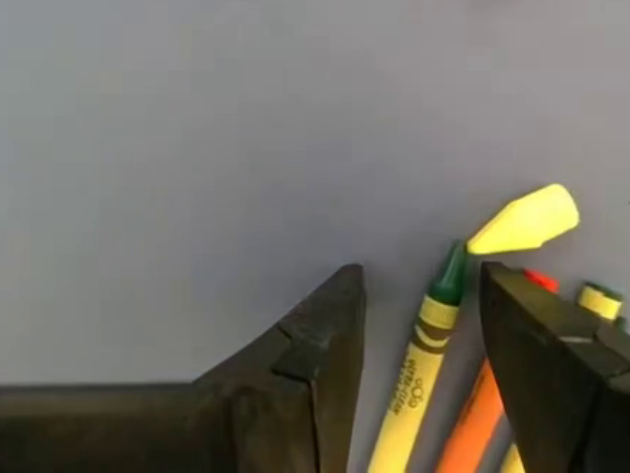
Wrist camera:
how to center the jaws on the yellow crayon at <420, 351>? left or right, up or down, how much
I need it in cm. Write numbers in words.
zero centimetres right, then one centimetre down
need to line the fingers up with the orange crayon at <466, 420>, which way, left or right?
right
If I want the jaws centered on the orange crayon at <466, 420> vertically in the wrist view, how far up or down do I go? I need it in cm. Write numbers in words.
three centimetres down
